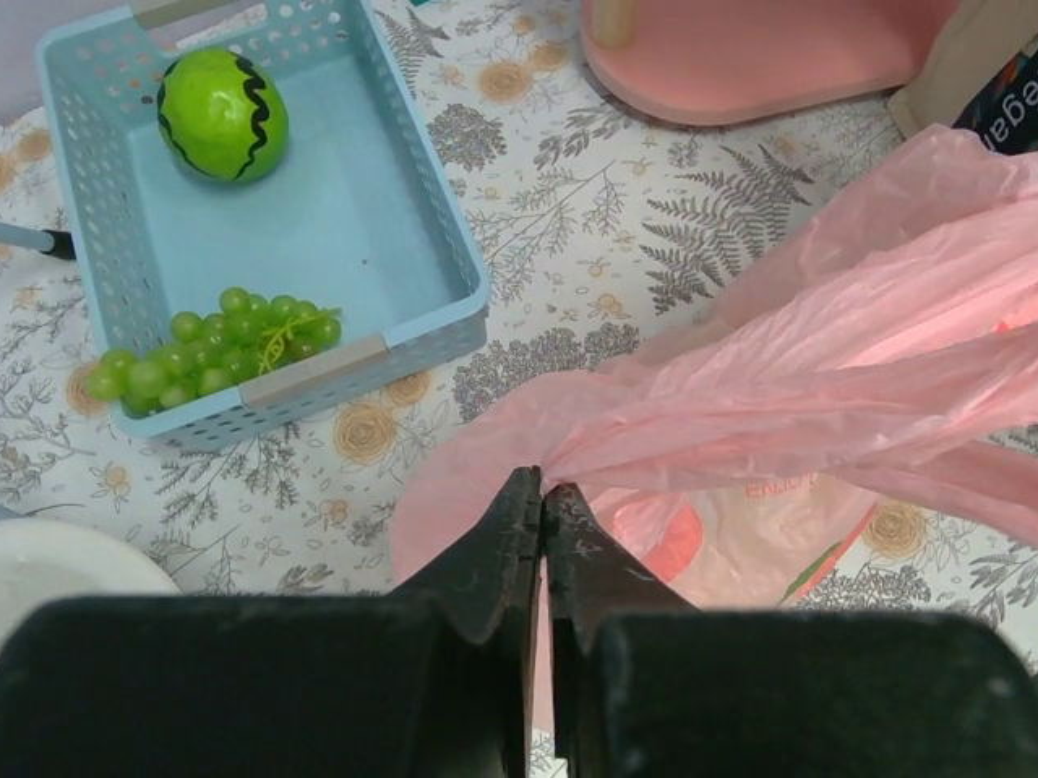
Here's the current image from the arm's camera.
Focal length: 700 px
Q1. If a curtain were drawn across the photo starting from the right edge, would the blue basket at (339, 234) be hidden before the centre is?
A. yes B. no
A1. B

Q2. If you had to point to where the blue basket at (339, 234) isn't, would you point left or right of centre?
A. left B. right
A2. B

